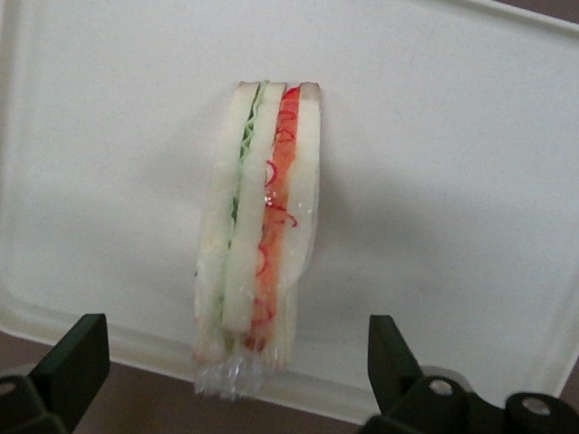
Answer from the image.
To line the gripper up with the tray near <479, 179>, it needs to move 13.2 centimeters right.
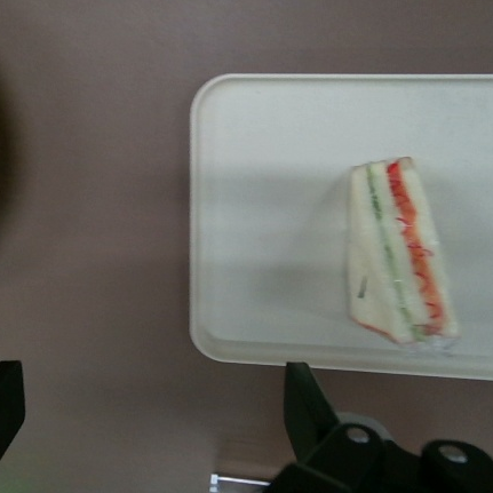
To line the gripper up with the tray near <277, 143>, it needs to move 8.6 centimeters right.
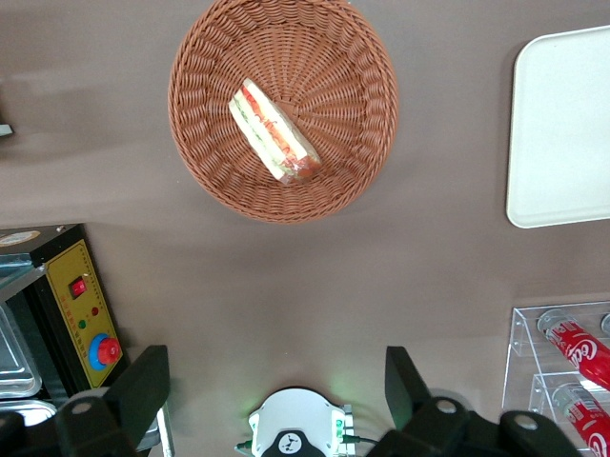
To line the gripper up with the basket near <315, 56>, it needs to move 2.4 centimeters right.
